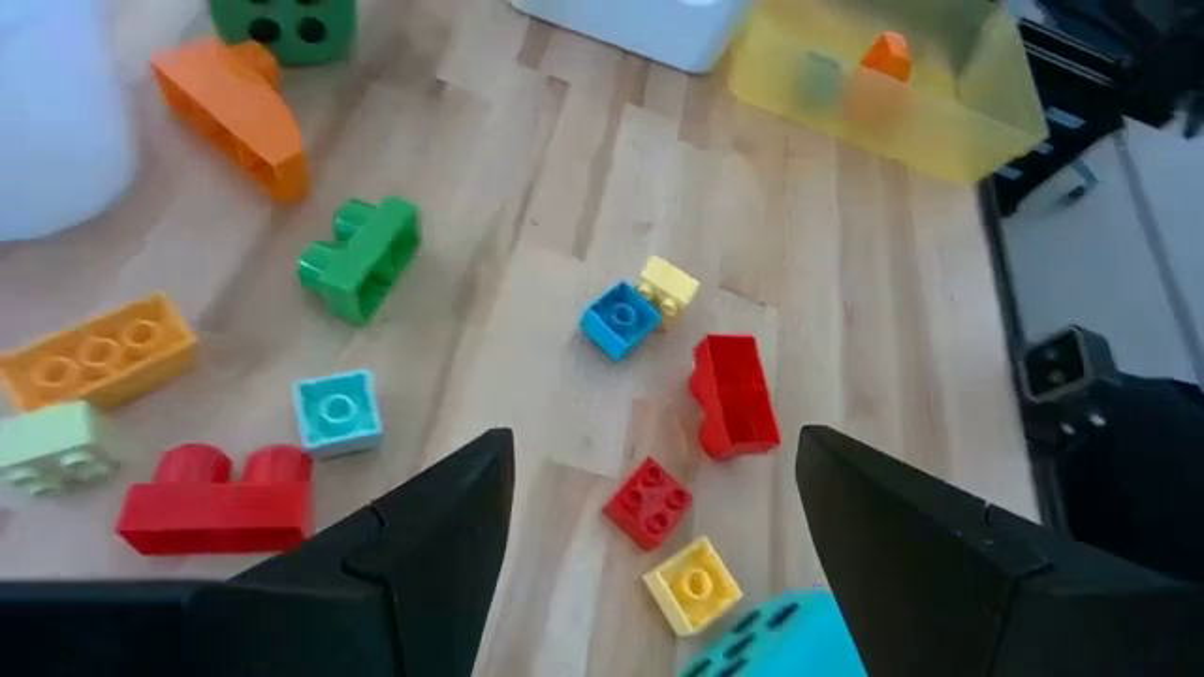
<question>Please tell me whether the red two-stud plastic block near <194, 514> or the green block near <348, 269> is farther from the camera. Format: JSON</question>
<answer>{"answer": "green block"}</answer>
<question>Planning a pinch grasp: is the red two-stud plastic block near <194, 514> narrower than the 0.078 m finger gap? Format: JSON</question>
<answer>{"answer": true}</answer>
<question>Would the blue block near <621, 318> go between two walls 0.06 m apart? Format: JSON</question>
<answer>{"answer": true}</answer>
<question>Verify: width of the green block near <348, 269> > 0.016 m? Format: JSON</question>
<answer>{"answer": true}</answer>
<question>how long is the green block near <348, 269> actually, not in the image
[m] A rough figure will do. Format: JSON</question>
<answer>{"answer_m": 0.07}</answer>
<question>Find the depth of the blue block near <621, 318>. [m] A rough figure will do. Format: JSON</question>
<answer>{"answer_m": 0.35}</answer>
